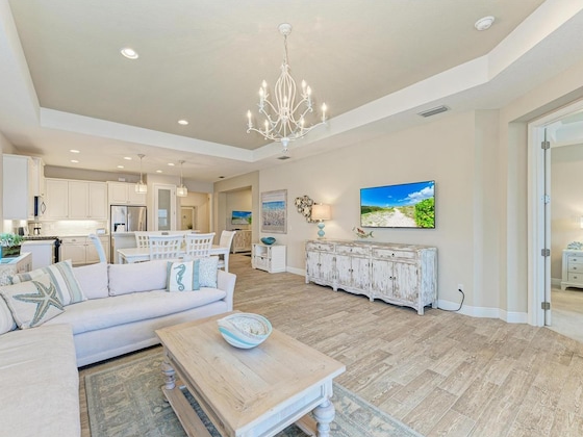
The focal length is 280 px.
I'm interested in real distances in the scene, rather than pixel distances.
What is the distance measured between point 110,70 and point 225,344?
10.1 feet

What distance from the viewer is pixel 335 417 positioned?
178cm

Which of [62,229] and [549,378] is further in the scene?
[62,229]

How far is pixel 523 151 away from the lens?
352 cm

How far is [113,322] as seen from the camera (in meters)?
2.36

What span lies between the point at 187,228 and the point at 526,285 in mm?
9698

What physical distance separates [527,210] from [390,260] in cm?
166

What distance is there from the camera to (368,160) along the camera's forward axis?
491cm

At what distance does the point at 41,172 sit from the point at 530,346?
7806 mm

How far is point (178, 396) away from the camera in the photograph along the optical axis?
1.81 m

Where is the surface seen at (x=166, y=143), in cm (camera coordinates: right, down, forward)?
(-234, -140, 501)

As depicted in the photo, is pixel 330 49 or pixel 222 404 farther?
pixel 330 49

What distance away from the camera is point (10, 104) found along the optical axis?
2.99 meters

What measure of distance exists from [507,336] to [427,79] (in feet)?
9.79

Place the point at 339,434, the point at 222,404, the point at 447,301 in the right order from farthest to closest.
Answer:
the point at 447,301 → the point at 339,434 → the point at 222,404

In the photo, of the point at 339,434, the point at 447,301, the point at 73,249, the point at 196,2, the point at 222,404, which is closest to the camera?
the point at 222,404

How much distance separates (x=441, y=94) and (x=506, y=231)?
1.86m

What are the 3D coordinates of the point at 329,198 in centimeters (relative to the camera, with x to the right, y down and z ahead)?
(74, -41, 560)

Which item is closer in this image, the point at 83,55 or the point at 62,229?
the point at 83,55

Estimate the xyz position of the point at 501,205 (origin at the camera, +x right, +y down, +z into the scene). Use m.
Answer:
(2.62, -0.16, 3.64)

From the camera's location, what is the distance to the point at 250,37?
2.45m

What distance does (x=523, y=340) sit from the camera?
9.80 ft

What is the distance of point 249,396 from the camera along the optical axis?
4.23 ft
